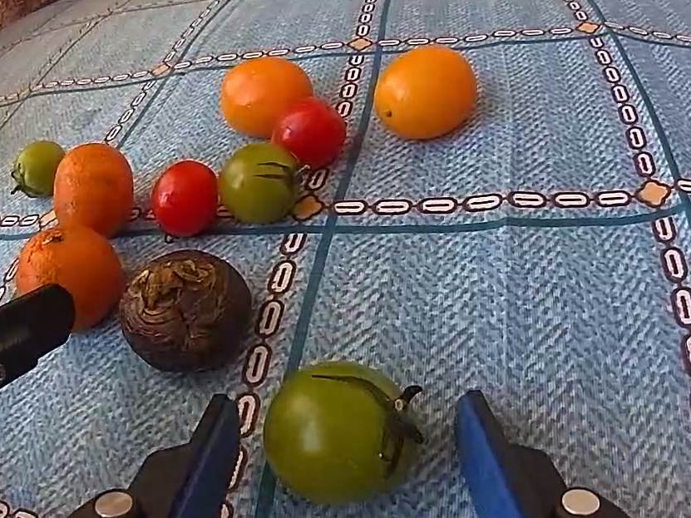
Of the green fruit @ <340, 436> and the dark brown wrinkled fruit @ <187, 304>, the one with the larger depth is the dark brown wrinkled fruit.
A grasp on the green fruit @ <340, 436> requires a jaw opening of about 3.2 centimeters.
